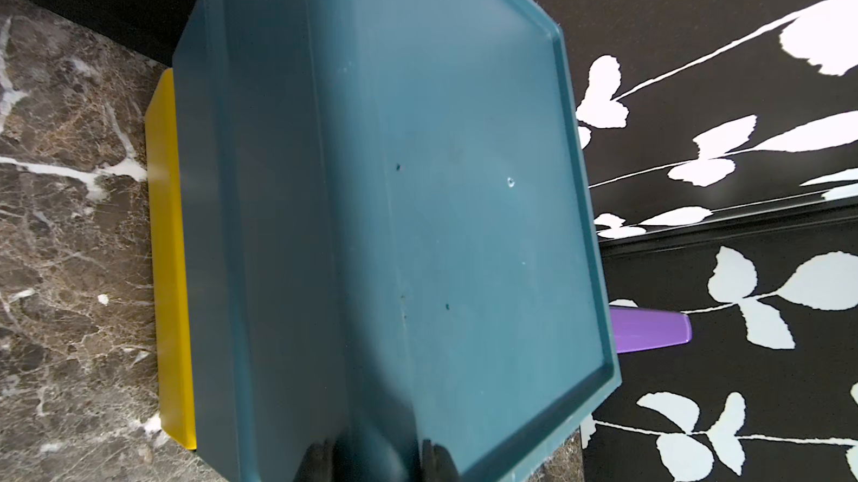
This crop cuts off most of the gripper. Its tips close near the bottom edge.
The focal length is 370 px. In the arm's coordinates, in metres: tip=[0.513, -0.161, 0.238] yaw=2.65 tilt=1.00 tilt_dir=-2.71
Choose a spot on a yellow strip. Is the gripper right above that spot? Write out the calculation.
Yellow strip: pixel (170, 277)
Spot straight below the gripper: (387, 462)
Error right in the picture ≈ -0.019 m
Error up in the picture ≈ 0.071 m
Picture right, in the arm's axes = (cos(yaw), sin(yaw)) = (cos(2.65), sin(2.65)) = (-0.882, 0.472)
Picture up, in the arm's axes = (-sin(yaw), cos(yaw)) = (-0.472, -0.882)
Move = error right × picture right + error up × picture up = -0.019 × (-0.882, 0.472) + 0.071 × (-0.472, -0.882) = (-0.017, -0.072) m
Goal = tip + move = (0.513, -0.161) + (-0.017, -0.072) = (0.496, -0.233) m
Length of the move = √((-0.017)² + (-0.072)²) = 0.074 m
Lined up (within 0.02 m)? 0.074 ≥ 0.02, so no
